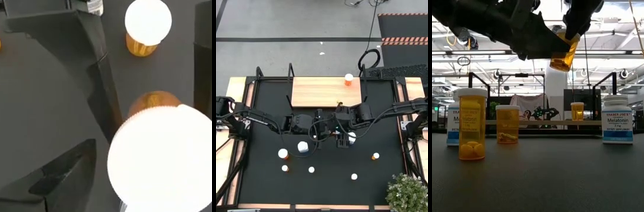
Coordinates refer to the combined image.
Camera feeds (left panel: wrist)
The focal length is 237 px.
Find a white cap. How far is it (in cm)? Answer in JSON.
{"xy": [167, 159], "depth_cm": 9.0}
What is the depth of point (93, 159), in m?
0.10
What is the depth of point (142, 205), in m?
0.09
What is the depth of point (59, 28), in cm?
8.2
